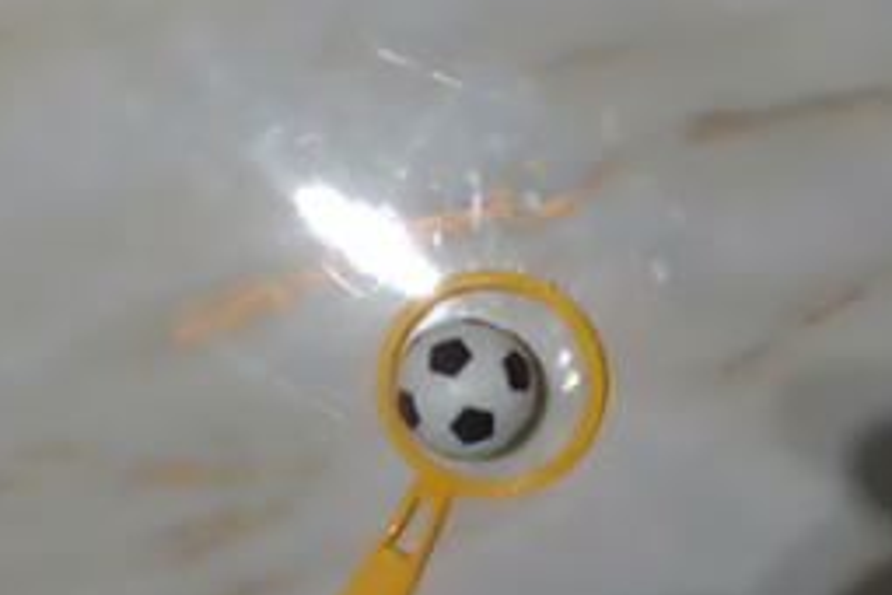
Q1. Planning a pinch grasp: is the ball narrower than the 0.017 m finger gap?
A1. No.

